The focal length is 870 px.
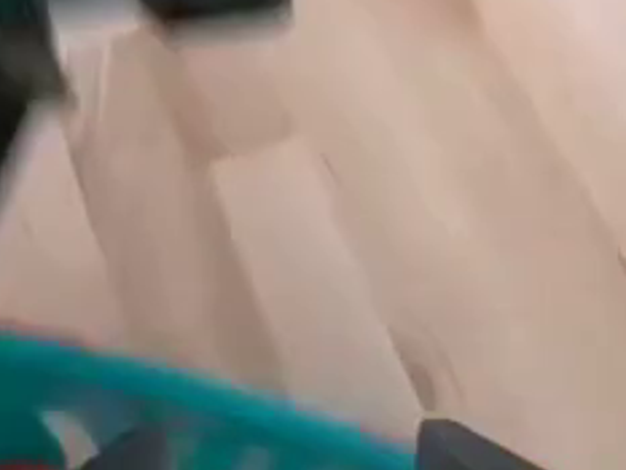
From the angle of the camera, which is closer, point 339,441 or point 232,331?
point 339,441

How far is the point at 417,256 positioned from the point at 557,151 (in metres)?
0.07

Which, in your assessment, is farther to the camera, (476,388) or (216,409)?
(476,388)

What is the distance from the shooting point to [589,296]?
0.33 meters

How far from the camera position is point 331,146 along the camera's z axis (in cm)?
36.4

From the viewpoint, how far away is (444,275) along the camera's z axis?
1.106 feet

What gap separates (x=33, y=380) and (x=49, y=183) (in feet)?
0.51

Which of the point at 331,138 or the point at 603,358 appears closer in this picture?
the point at 603,358

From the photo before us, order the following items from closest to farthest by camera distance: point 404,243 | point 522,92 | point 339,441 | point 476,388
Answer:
1. point 339,441
2. point 476,388
3. point 404,243
4. point 522,92

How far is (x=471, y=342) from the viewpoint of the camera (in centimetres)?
32.5

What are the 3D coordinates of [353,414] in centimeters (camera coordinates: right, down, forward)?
(1.4, 6.5, 31.2)

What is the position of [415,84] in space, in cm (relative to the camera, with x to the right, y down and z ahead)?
(4.2, -6.3, 37.8)

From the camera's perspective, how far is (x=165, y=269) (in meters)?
0.34

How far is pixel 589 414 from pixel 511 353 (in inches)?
1.33

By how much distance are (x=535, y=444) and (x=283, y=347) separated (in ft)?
0.31

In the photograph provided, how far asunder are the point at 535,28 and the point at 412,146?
0.08m

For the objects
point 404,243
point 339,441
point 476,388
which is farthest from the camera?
point 404,243

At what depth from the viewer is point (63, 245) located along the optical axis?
0.34 m

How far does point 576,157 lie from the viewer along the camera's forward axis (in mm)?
361

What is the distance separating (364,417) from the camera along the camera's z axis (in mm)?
312

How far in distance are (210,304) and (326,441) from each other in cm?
13.5

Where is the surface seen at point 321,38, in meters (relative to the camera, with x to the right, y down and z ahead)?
(0.002, -0.085, 0.390)

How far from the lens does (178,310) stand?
332 mm
